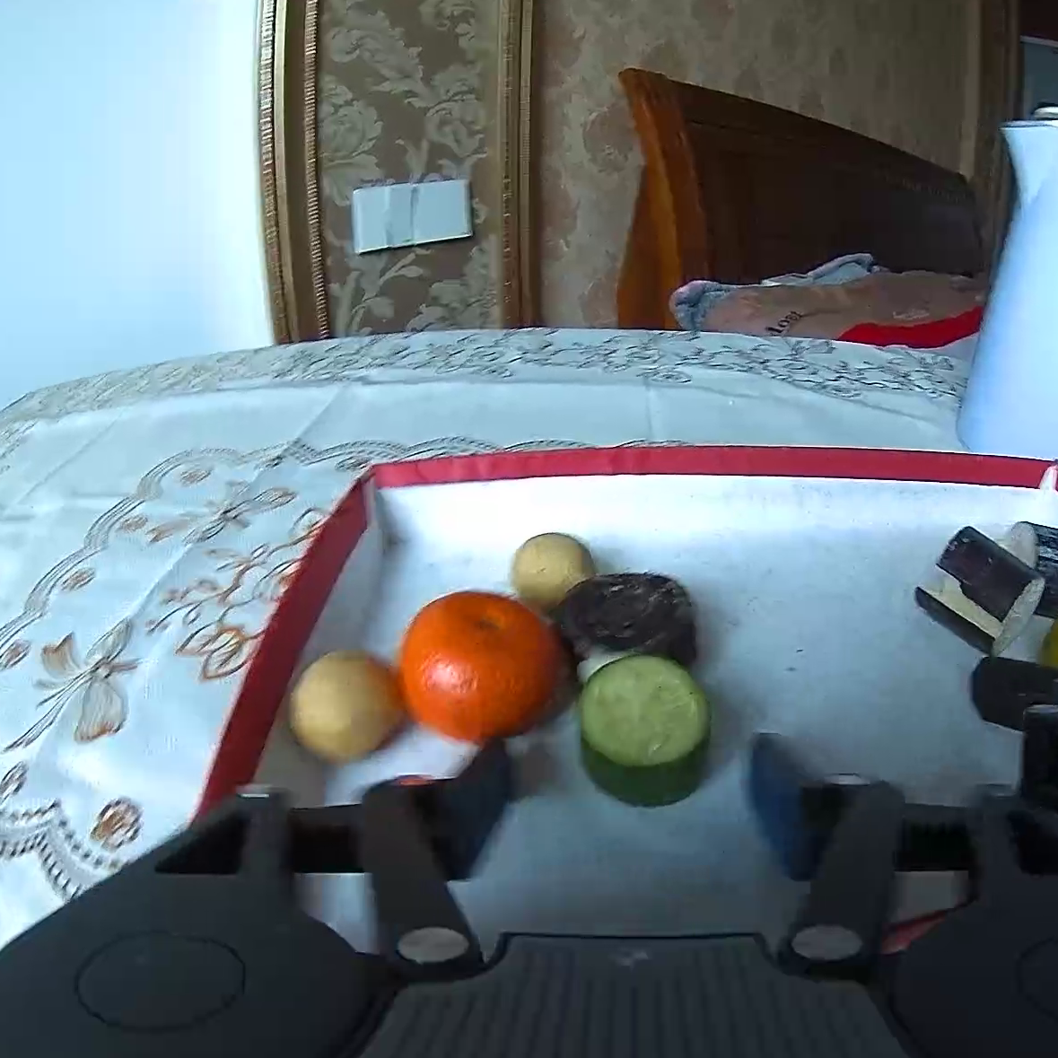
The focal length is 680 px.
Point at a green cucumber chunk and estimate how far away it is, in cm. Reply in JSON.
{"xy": [645, 720], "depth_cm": 15.1}
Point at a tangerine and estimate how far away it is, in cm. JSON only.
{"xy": [481, 663], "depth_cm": 16.0}
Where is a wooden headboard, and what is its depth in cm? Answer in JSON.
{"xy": [750, 189], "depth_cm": 113.5}
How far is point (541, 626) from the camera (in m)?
0.17
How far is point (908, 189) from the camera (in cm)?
160.8
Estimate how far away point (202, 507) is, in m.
0.29
